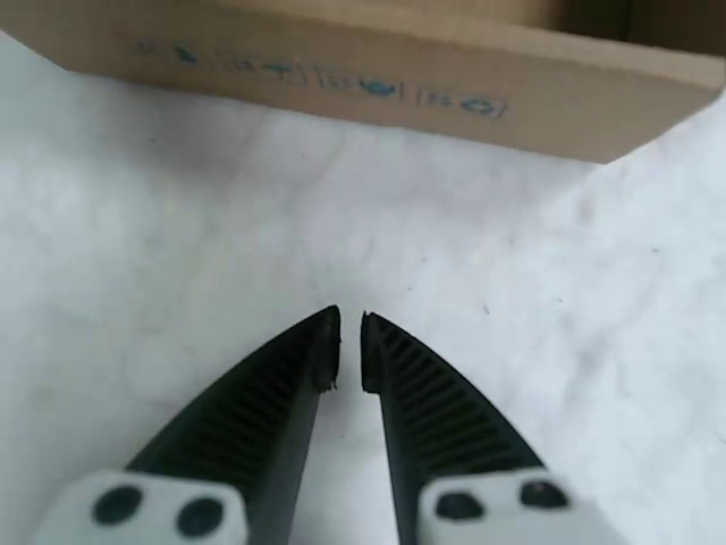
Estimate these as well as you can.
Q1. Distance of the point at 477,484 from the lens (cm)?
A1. 7.8

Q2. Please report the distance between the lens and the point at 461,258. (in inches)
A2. 5.6

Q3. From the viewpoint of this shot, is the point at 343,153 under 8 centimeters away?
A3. No.

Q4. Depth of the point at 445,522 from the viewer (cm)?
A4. 7.3

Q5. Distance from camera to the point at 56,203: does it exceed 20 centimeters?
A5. No.

